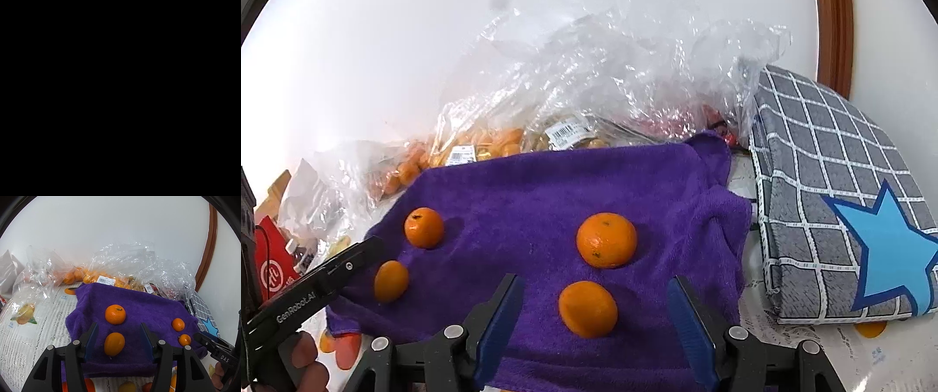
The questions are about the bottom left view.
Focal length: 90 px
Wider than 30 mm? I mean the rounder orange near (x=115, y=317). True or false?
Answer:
true
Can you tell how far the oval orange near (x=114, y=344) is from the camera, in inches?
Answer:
around 5.1 in
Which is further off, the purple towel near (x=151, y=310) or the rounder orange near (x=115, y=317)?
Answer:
the purple towel
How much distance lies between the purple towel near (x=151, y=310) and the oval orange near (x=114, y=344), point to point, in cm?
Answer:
around 17.7 cm
